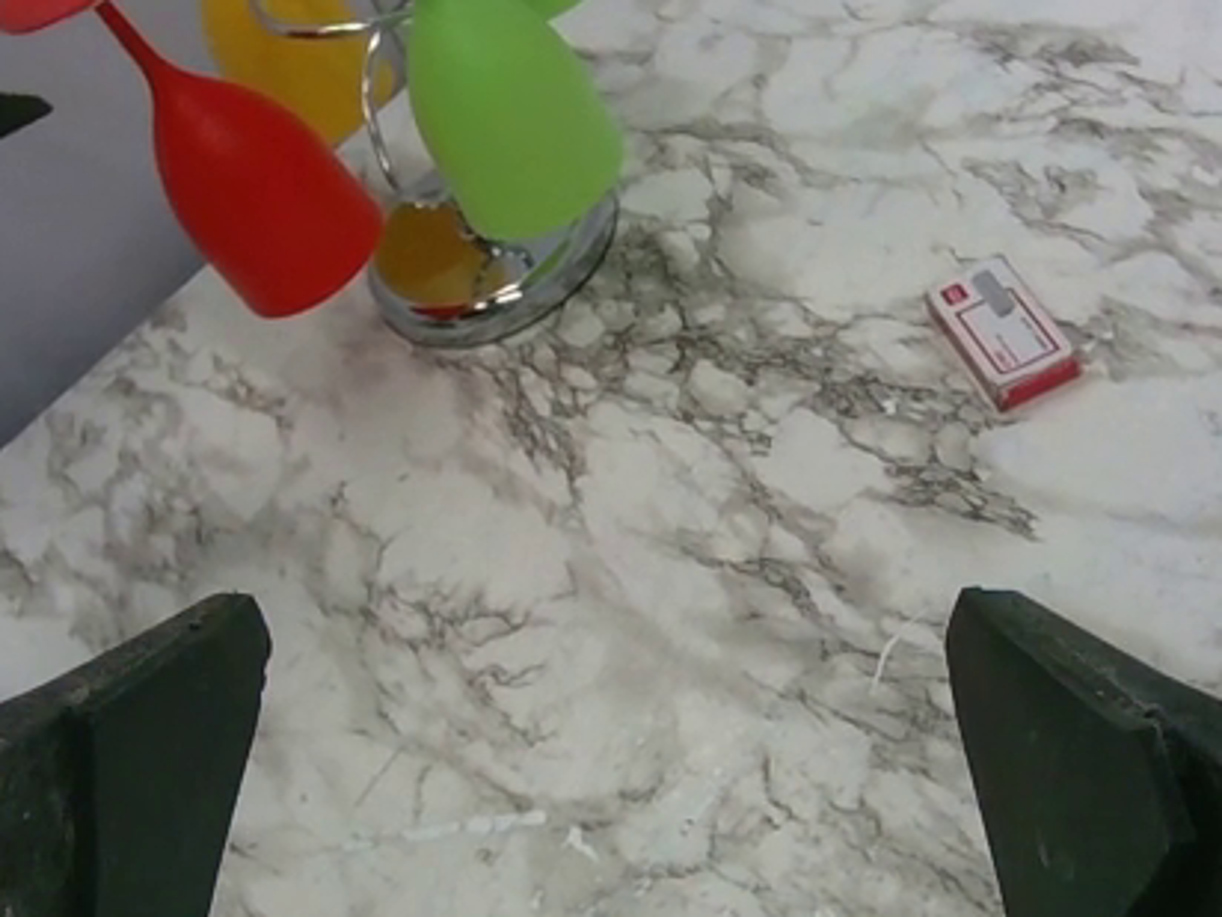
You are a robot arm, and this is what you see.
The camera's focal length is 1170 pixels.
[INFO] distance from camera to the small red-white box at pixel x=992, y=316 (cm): 49.8
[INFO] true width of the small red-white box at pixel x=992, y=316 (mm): 41
